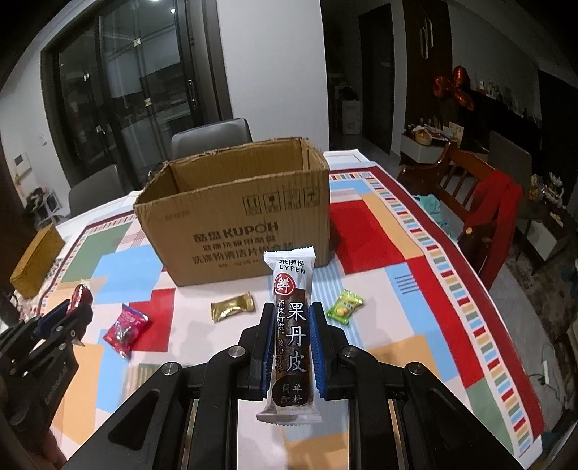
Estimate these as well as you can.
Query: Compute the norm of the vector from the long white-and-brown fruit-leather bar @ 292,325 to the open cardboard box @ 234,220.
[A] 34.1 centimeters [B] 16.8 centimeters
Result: B
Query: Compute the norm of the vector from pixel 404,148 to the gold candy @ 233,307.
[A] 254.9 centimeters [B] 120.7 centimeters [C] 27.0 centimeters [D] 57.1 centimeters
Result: A
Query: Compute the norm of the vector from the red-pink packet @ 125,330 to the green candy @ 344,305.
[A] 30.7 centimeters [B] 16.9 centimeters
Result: A
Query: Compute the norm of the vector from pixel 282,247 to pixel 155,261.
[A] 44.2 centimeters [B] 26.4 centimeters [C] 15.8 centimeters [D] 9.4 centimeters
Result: B
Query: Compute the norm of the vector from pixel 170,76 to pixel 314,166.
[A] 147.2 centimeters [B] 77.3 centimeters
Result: A
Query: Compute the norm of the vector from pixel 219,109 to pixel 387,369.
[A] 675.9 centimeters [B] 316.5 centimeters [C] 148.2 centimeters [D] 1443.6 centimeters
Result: C
